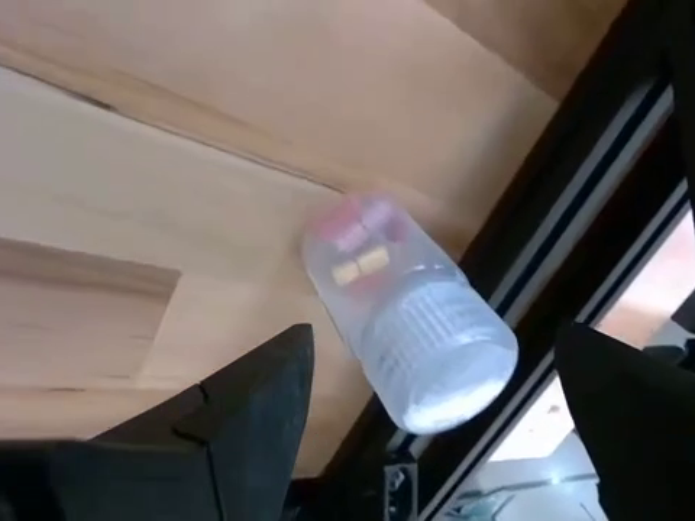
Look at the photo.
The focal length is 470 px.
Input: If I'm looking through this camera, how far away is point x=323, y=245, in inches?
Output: 5.0
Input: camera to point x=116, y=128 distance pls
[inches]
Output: 4.1
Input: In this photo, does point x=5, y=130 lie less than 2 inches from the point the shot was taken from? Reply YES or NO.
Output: NO.
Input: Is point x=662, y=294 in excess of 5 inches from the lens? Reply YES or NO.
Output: YES.
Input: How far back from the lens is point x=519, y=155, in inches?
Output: 5.8
